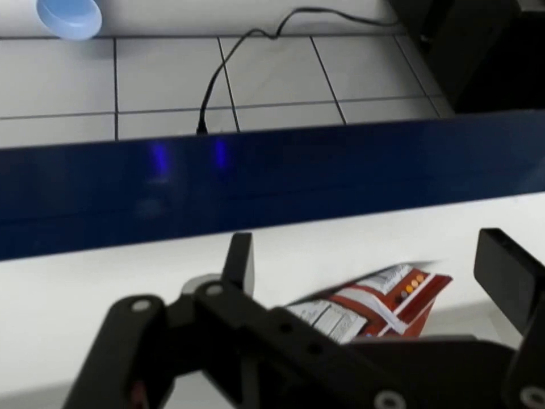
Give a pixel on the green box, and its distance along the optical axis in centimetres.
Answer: I'd need a view that shows the green box, and this one doesn't.
